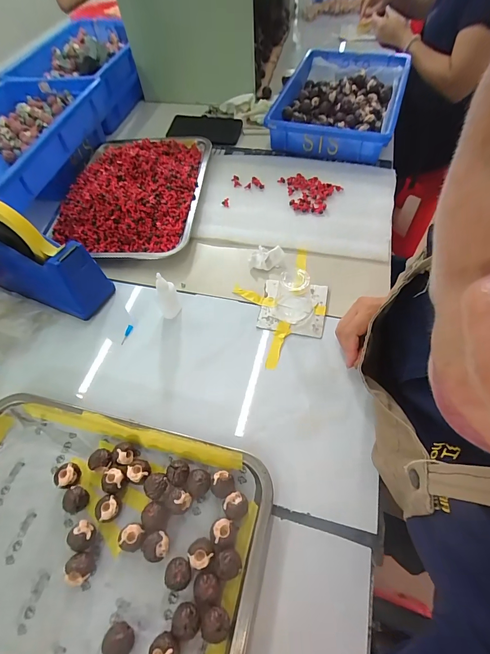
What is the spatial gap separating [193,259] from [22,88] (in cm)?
56.5

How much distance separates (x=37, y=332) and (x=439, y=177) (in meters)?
1.355

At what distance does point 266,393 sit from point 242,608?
0.671 ft

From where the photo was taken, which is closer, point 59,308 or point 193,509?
point 193,509

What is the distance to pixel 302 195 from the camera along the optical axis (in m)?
0.589

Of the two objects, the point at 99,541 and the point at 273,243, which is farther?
the point at 273,243

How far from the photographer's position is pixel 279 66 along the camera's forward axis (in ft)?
3.380

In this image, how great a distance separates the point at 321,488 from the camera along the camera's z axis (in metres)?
0.343

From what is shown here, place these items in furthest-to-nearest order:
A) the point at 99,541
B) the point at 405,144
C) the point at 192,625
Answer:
the point at 405,144 → the point at 99,541 → the point at 192,625

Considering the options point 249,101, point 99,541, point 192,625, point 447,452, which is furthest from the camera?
point 249,101

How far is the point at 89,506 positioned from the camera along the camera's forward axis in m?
0.337

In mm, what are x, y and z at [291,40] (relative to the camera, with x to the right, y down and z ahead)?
(168, -1037, 1156)

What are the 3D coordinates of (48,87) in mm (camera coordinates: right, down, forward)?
(-415, -505, 674)

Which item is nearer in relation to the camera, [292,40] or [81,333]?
[81,333]

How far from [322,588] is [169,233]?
503 mm

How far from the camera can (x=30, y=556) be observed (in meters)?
0.320

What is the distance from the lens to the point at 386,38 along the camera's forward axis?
96.9 centimetres

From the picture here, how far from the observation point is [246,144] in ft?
2.320

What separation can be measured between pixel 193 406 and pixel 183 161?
18.66 inches

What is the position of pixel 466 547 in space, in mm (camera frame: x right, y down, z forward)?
(123, 122, 177)

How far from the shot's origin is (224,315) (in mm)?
467

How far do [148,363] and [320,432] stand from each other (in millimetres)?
240

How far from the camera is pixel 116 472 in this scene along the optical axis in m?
0.338
